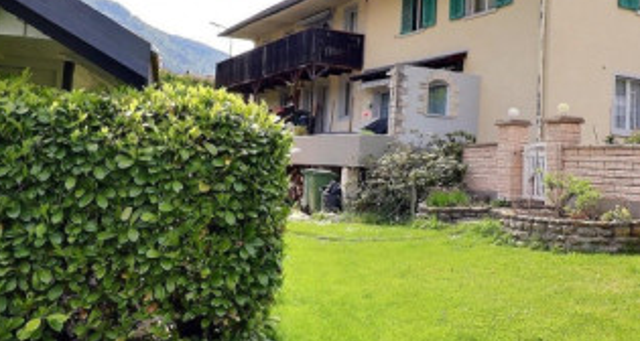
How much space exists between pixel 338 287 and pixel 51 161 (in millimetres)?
3717

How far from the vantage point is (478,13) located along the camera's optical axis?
1657 centimetres

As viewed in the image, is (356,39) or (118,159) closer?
(118,159)

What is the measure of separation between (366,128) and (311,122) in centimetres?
675

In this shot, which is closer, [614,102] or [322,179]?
[614,102]

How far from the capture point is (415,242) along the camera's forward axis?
10518 millimetres

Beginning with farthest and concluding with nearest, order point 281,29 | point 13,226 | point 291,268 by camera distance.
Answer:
1. point 281,29
2. point 291,268
3. point 13,226

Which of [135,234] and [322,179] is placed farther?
[322,179]

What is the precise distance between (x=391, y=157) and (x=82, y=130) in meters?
11.8

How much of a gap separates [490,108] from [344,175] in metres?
4.19

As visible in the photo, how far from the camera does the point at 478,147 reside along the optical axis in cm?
1408

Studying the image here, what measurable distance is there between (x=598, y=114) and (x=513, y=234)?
22.0 feet

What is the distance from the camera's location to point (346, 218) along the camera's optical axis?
15365 mm

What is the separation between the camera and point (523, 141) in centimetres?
1263

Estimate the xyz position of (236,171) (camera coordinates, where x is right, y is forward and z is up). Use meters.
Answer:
(-0.52, 4.28, 0.01)

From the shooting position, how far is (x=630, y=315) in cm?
523

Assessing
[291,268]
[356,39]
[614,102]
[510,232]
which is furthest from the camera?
[356,39]

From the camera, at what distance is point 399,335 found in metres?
5.00

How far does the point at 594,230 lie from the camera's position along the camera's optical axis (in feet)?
27.5

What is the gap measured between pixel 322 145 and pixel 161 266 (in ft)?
45.3

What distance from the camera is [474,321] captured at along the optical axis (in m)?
5.31

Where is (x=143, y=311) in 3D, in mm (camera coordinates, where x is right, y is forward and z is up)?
(-1036, 4107, -833)

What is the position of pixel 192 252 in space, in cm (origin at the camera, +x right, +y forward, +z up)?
(-76, 413, -49)
